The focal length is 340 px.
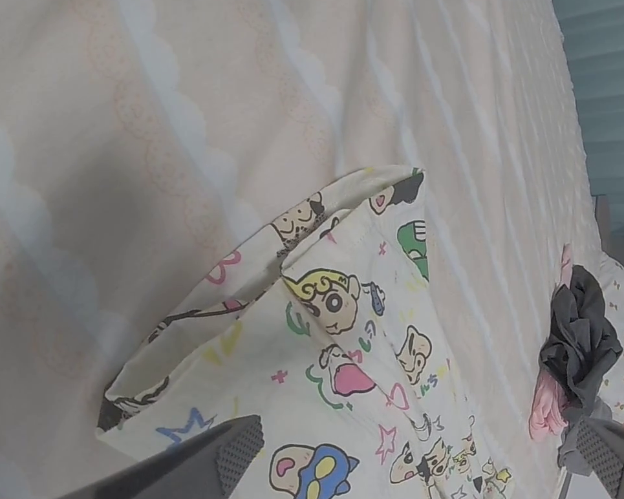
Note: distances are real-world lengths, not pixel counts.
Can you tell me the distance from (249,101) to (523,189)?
42.7 centimetres

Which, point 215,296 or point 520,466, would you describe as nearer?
point 215,296

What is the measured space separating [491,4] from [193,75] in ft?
1.51

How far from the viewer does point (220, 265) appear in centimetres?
16.0

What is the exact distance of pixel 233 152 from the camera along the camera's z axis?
16.3 centimetres

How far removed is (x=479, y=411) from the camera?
1.081 feet

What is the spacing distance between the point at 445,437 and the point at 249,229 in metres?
0.24

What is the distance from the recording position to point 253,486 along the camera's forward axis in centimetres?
14.0

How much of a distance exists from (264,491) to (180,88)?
18.7 centimetres

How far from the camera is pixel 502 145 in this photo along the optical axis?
376mm

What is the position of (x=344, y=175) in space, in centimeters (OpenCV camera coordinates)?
(1.9, -4.5, 20.5)

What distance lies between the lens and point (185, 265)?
0.15 meters

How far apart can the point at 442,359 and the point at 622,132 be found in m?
1.52

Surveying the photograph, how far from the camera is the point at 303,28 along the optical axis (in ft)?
0.59

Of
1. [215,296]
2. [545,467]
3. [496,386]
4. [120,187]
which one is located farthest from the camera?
[545,467]

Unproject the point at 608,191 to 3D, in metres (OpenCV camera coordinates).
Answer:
(1.451, -0.320, 1.227)

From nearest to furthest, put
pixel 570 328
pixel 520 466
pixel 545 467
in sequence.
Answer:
pixel 520 466 < pixel 570 328 < pixel 545 467

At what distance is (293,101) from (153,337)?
134 millimetres

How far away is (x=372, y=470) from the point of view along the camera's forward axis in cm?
17.6

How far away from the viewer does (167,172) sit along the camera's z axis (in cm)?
14.6

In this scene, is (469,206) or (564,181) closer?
(469,206)

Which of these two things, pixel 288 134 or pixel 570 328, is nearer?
pixel 288 134

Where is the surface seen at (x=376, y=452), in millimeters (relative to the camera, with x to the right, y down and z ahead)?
(32, 121, 177)
